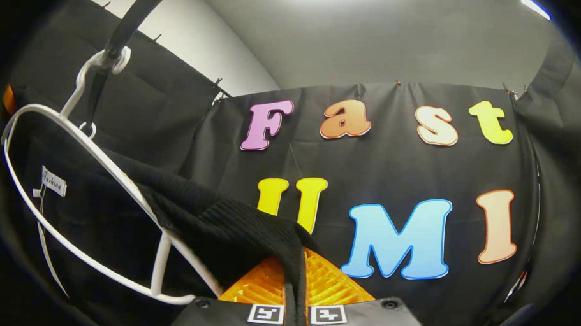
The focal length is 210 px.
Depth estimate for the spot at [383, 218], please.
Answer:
586 millimeters
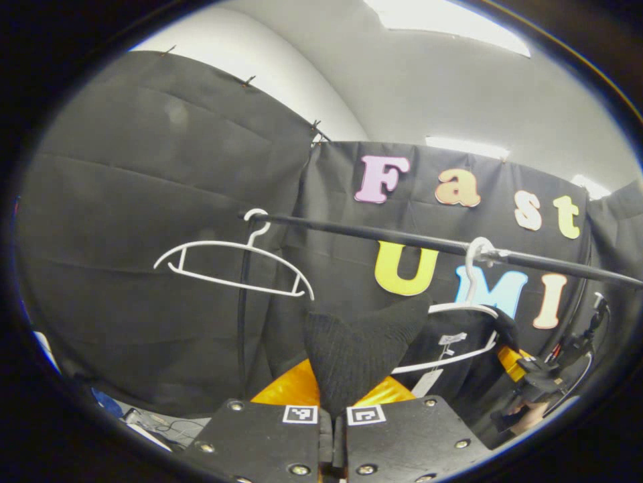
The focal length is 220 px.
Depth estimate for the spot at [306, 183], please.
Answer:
1267 millimeters
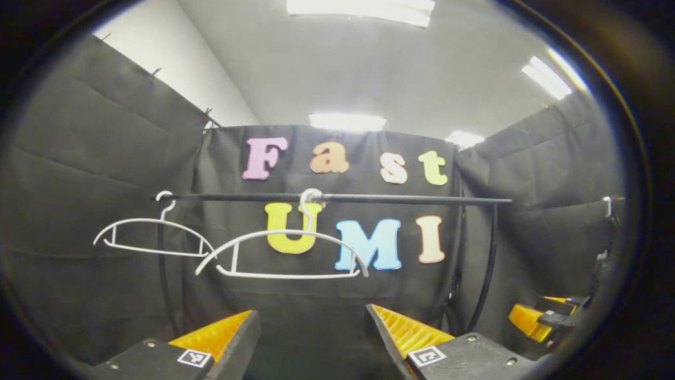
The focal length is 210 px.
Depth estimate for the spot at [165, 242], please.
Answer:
823 millimeters
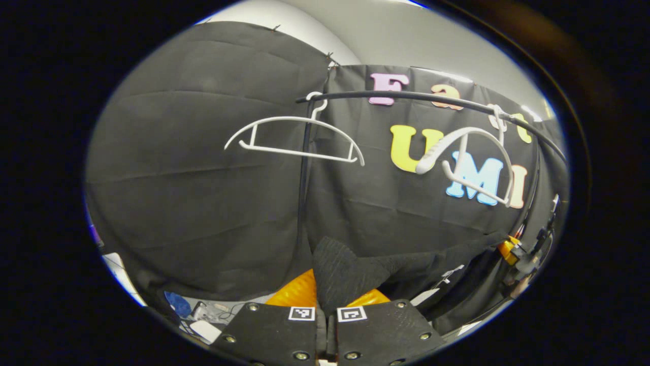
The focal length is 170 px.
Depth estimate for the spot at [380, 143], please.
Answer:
967 millimeters
